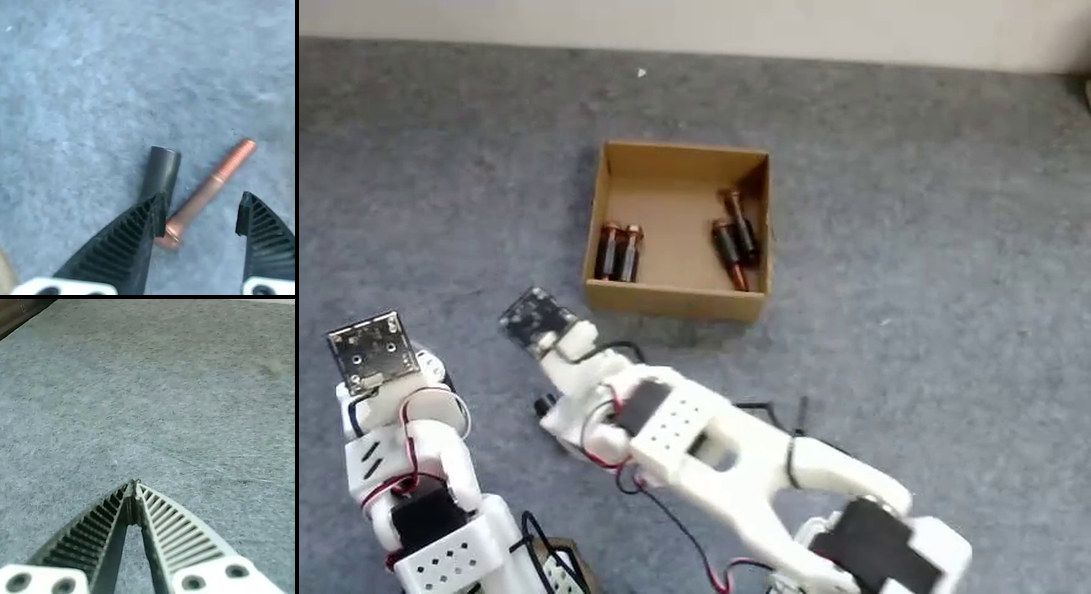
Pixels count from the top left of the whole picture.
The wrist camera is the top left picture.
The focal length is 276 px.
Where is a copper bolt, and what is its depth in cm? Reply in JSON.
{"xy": [208, 185], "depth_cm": 14.9}
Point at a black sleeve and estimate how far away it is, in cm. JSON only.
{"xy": [162, 171], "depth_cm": 14.5}
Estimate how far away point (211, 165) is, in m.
0.159
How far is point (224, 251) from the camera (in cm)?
15.3
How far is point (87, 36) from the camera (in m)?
0.171
